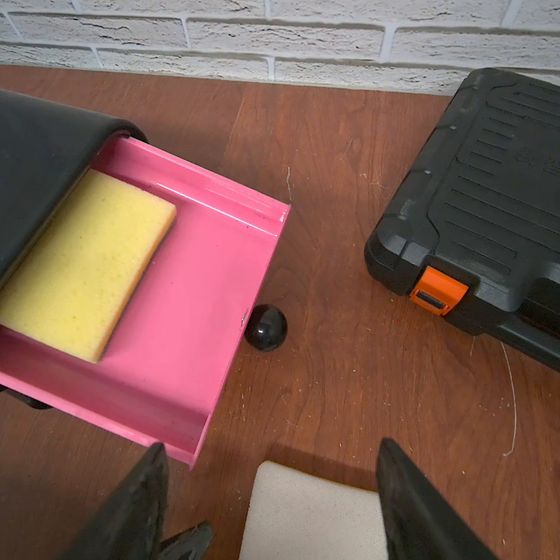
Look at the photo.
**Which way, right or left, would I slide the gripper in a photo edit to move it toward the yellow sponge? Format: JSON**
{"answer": "left"}

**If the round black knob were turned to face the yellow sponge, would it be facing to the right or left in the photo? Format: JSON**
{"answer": "left"}

